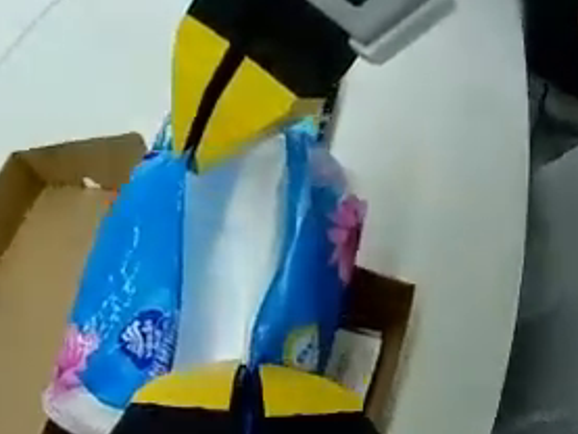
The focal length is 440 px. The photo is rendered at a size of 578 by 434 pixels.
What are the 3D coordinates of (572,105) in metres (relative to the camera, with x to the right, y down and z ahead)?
(0.677, -0.235, 0.857)

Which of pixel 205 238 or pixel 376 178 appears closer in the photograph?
pixel 205 238

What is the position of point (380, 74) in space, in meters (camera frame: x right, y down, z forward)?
(0.094, -0.140, 0.416)

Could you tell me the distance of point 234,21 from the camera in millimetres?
118

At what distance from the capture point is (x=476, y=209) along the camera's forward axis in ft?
1.178

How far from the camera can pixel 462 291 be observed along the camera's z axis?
328 mm

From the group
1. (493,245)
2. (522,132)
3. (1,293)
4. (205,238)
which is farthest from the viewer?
(522,132)

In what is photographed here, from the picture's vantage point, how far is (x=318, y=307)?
0.455 ft

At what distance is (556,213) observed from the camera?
351 millimetres

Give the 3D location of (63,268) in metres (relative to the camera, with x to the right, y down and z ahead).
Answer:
(-0.141, 0.036, 0.252)

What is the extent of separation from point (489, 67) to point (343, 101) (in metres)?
0.190

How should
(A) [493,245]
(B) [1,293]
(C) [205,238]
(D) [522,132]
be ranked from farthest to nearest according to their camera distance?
(D) [522,132] → (A) [493,245] → (B) [1,293] → (C) [205,238]

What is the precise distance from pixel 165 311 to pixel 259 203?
4.5 cm

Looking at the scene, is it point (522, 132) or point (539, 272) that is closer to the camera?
point (539, 272)

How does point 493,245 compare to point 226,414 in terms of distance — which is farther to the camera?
point 493,245

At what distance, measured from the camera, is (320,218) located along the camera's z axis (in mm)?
144

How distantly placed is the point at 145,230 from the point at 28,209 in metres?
0.237

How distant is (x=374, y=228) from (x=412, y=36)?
248mm

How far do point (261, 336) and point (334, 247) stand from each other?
4.1 cm

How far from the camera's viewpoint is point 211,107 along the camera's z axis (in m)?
0.136

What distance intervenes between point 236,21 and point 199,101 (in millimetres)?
28

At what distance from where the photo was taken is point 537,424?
0.289m

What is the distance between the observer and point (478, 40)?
45.6 centimetres
